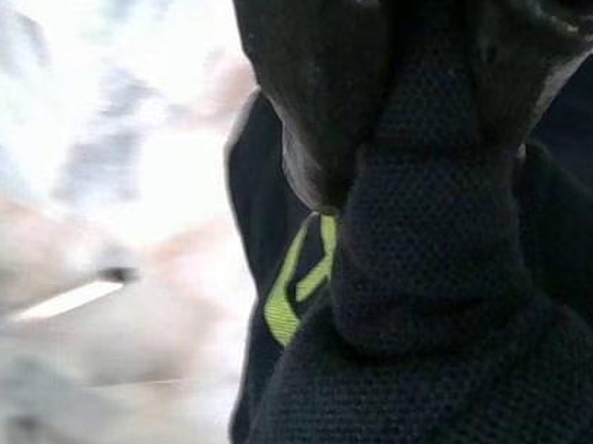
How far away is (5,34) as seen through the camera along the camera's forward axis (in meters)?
0.894

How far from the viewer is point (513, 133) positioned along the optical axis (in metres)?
0.061

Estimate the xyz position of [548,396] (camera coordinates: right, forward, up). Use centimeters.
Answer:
(2.8, 6.1, -1.9)

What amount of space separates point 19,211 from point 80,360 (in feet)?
0.889

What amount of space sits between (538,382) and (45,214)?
1.001 m

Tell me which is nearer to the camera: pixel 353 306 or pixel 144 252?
pixel 353 306

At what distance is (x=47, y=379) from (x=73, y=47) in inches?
23.22

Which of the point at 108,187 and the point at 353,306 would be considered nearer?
the point at 353,306

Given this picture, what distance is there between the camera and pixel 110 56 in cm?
84.4

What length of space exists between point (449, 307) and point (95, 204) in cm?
92.8

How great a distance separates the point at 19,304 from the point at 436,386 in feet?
3.640

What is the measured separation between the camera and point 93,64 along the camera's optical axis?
0.857 metres

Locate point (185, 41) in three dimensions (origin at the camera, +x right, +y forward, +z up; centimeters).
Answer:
(-14.6, 80.0, 23.9)

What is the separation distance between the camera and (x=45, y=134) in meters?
0.922

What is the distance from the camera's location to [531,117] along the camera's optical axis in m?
0.060

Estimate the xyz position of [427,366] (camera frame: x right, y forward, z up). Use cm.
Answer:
(1.4, 6.1, -1.6)

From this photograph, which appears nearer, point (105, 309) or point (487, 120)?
point (487, 120)

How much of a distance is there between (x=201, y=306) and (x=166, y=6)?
43.6 centimetres

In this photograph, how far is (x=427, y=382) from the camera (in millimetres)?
61

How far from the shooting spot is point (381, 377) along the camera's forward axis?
0.206 ft

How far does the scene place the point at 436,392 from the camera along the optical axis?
0.060 meters
